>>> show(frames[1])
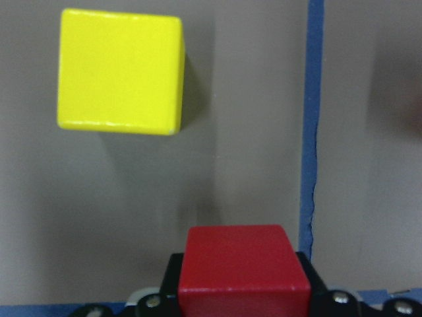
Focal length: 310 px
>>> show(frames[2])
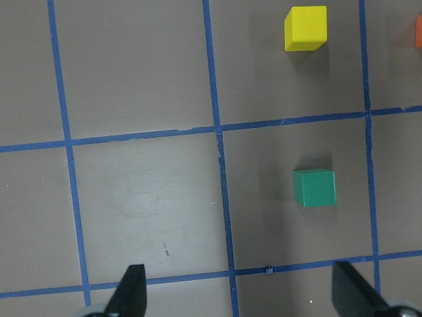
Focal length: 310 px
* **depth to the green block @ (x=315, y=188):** 44.4 centimeters
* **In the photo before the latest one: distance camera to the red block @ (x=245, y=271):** 11.9 centimeters
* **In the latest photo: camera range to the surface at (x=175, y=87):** 48.0 centimeters
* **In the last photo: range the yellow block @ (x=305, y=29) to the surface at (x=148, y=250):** 41.1 centimeters
